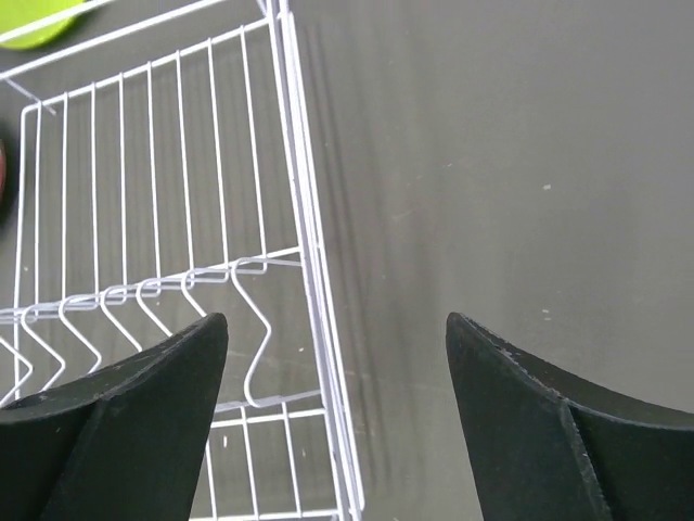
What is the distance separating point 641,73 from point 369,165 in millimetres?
195

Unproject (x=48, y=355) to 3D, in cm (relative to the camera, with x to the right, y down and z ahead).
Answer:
(-25.6, 7.8, 36.0)

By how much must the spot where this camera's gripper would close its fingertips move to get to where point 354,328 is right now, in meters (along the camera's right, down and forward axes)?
(0.009, 0.025, 0.153)

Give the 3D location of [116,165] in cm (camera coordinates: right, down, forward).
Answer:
(-20.6, -8.8, 37.6)

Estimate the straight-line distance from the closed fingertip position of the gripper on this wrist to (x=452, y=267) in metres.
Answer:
0.165

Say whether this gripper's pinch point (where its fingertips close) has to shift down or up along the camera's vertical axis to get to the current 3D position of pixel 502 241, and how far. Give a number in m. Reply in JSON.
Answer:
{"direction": "up", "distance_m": 0.036}

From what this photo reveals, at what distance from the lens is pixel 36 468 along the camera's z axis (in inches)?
2.20

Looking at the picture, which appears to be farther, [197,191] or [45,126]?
[45,126]

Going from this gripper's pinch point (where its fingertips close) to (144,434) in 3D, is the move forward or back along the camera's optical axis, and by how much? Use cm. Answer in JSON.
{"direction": "back", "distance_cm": 6.3}

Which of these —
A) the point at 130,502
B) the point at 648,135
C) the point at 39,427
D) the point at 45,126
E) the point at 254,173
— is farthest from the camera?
the point at 45,126

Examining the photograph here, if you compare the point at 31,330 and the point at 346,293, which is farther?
the point at 31,330

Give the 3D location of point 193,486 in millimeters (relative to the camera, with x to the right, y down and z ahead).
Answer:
(-42, 61, 115)

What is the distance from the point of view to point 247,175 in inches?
13.49

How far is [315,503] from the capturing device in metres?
0.288

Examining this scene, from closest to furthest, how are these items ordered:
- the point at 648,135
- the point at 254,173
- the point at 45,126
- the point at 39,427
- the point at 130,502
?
the point at 39,427 → the point at 130,502 → the point at 648,135 → the point at 254,173 → the point at 45,126

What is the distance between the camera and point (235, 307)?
0.326 m

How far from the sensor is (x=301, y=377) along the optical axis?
305 millimetres

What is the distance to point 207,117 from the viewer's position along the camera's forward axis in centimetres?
36.1

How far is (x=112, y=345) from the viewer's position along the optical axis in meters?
0.346

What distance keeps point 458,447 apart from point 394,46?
29.8cm

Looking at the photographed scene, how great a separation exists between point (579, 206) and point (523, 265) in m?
0.054

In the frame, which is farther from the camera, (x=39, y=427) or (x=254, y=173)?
(x=254, y=173)

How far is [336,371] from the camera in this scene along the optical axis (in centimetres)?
29.9

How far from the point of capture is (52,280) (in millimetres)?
372

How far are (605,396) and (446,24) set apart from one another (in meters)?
0.324

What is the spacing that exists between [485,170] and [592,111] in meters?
0.082

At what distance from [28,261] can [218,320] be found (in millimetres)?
350
